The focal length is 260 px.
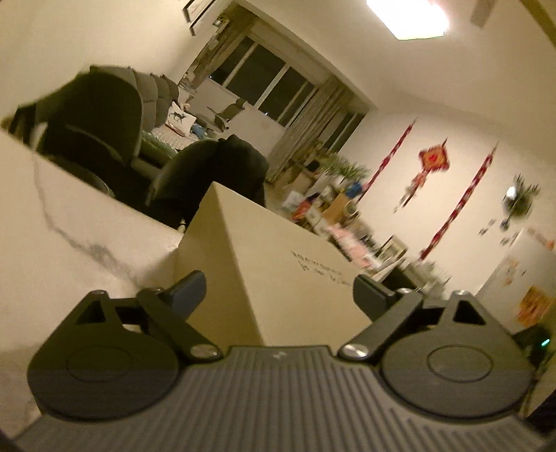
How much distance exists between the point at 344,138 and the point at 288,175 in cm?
123.4

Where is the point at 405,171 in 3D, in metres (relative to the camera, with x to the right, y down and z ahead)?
(1.415, -0.499, 2.662)

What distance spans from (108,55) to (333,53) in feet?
10.08

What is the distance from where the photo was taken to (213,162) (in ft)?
2.81

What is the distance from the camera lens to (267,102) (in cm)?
453.4

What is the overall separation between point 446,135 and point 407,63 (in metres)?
0.92

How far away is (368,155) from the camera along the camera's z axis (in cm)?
330.0

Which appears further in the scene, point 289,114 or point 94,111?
point 289,114

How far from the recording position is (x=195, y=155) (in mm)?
807

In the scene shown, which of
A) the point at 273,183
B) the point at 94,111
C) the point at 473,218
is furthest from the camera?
the point at 273,183

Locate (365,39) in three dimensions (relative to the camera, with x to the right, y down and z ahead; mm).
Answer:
(1008, -2100, 2445)

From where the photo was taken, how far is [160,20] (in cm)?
122.9

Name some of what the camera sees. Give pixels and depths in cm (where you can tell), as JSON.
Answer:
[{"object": "beige box", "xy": [278, 243]}, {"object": "marble table", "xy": [70, 226], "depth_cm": 22.7}]

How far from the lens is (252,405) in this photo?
0.150ft

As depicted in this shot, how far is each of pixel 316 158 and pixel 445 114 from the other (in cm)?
234.6

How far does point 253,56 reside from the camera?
4.18 meters

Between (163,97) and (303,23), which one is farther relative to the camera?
(303,23)

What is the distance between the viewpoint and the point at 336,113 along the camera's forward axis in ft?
14.21
